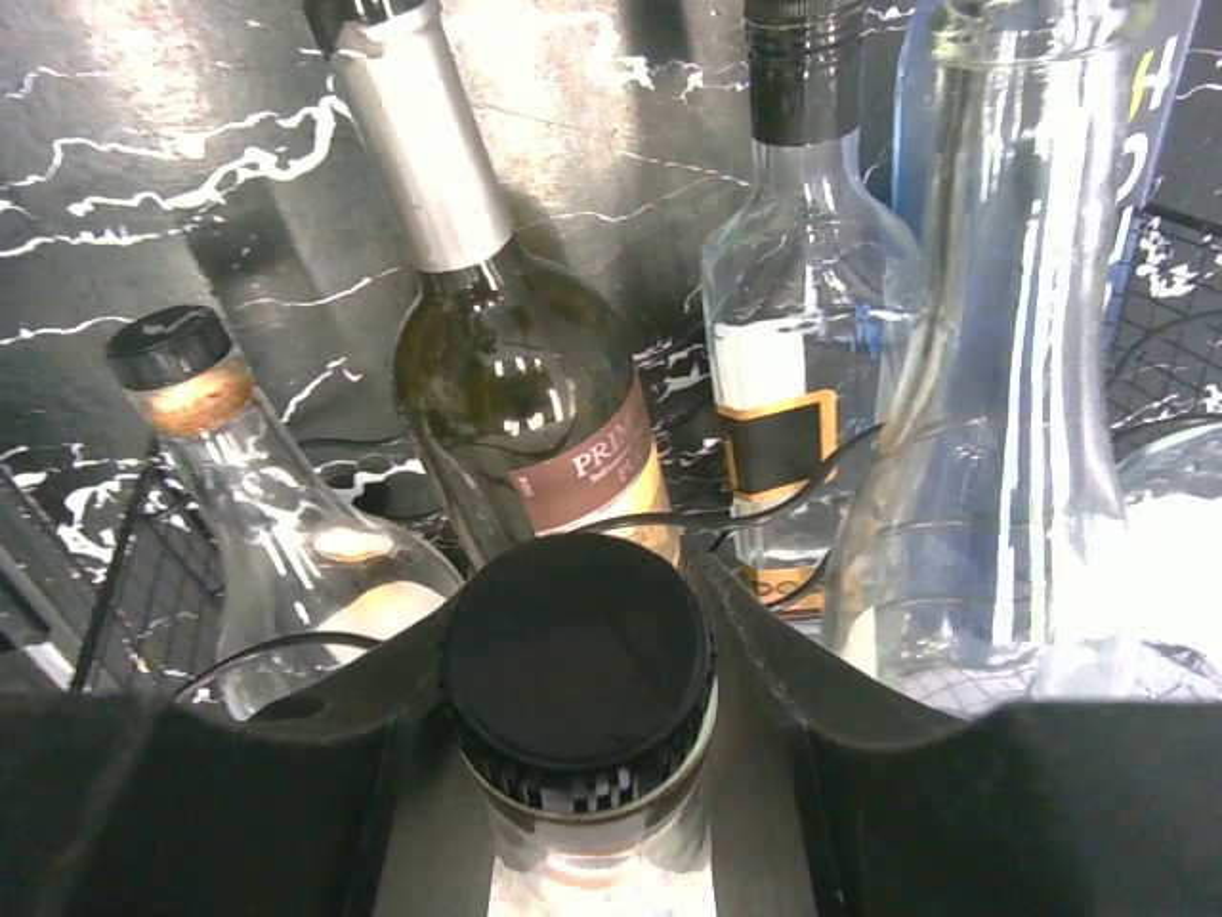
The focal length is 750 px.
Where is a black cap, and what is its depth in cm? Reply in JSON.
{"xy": [579, 639], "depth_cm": 8.7}
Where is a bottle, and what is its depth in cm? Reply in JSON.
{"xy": [308, 562], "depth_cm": 23.8}
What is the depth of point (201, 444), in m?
0.201
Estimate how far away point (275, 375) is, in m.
0.264
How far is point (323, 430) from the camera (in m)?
0.281
